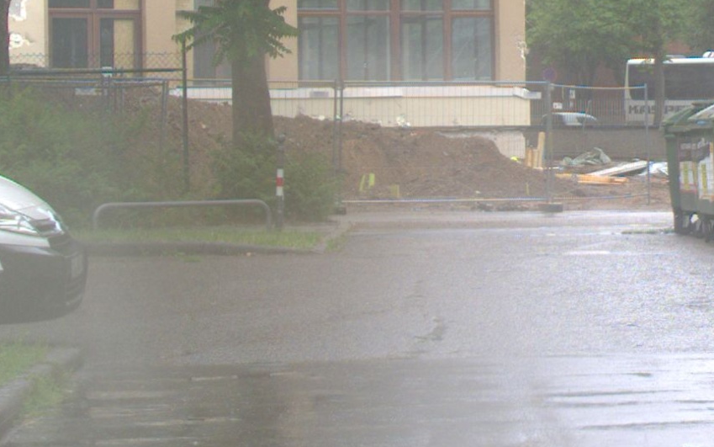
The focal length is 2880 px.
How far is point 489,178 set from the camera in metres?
53.6

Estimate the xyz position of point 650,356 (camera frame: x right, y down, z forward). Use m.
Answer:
(1.72, 0.77, 16.87)

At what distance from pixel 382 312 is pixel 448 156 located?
33622mm

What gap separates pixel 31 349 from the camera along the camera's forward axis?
16374 mm

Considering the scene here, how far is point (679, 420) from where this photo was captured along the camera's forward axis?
1399cm

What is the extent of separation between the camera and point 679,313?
2002 cm

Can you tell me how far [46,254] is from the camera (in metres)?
17.3

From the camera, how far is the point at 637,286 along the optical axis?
22.5 m

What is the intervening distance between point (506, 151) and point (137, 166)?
21.0 metres

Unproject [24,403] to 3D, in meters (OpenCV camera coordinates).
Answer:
(-1.62, 0.87, 14.15)

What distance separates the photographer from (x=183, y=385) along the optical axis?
16187 mm

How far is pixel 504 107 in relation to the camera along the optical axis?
6620cm

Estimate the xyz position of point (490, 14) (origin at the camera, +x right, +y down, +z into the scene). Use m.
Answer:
(3.07, -4.77, 66.14)

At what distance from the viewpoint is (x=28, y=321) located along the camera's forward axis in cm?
1716
